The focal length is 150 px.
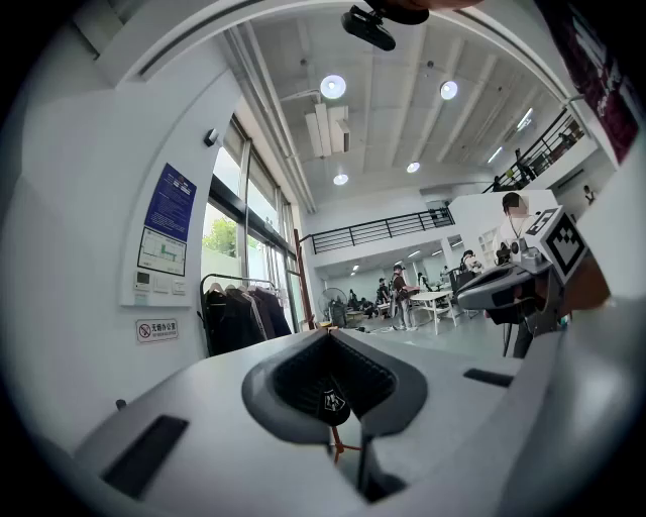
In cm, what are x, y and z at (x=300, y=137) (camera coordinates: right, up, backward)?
(-67.2, 327.6, -354.7)

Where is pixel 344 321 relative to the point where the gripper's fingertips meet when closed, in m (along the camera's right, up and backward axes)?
(0.572, -1.839, -4.071)

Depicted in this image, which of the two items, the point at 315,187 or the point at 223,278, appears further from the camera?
the point at 315,187

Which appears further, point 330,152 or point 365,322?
point 365,322

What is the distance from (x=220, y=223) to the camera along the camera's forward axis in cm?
161.1

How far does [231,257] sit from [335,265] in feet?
13.099

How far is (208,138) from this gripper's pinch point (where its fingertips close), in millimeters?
1691

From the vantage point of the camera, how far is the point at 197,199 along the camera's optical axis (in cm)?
88.3

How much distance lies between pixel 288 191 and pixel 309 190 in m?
0.753

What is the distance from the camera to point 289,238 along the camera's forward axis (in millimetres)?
4619

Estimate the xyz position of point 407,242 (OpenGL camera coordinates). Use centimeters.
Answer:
(301.6, 49.6, -514.6)

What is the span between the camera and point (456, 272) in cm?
426.6

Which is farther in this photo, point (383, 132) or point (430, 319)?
point (383, 132)

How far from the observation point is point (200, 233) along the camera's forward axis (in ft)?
2.927

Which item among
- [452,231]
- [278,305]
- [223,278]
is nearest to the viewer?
[223,278]

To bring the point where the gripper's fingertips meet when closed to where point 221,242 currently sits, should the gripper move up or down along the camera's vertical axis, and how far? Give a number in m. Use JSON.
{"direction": "up", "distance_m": 0.212}

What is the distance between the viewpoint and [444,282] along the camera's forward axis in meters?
4.698

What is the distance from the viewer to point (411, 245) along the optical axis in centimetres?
507.0

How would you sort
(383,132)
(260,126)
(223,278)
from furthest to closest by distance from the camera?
(383,132) > (260,126) > (223,278)

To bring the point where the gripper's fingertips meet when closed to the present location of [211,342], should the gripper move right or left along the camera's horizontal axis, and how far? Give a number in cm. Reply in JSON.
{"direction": "left", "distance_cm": 70.2}

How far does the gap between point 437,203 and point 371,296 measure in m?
4.789

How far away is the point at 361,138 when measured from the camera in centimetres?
395.9

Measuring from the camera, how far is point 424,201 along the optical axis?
17.755 ft

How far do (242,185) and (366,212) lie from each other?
14.855 ft

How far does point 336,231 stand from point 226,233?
4263mm

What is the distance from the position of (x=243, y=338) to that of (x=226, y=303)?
0.252 m

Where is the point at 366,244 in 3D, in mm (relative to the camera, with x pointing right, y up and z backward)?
(1513, 414, -5323)
